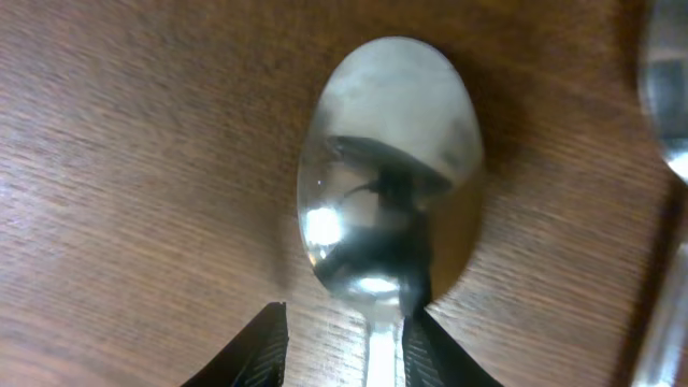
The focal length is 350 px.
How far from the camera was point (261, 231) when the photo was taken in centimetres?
10.0

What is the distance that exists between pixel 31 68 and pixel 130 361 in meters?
0.10

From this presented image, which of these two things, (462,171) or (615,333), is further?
(615,333)

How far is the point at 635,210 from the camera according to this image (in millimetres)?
88

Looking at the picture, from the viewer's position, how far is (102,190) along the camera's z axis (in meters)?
0.10

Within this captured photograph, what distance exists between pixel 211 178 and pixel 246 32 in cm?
3.9

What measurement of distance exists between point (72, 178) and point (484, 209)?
11.6cm

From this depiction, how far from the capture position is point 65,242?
0.354 feet

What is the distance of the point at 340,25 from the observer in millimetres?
81

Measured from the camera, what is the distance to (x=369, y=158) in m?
0.07

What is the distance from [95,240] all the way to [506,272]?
12.3 centimetres

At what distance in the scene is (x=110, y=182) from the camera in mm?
100

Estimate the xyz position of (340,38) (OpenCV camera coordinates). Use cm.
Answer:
(0.0, -3.6, 8.2)

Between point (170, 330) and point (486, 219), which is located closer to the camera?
point (486, 219)

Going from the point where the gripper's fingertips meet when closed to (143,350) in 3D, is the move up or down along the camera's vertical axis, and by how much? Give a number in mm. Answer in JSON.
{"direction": "down", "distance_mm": 20}

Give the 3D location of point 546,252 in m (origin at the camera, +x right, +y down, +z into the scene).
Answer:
(0.056, 0.016, 0.094)

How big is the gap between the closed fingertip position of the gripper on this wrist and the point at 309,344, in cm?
2.4

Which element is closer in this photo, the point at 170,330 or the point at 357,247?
the point at 357,247

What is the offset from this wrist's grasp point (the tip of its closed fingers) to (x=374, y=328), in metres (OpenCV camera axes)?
(0.011, 0.007, 0.012)

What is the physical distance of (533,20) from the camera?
77mm

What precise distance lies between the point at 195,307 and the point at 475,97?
10.3 centimetres

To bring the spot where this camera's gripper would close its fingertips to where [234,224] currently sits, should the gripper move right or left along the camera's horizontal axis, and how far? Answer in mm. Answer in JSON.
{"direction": "left", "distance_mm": 30}

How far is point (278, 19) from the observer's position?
0.08 m

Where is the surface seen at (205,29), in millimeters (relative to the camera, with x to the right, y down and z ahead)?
(-33, -39, 84)

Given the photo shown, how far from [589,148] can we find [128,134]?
4.69 inches
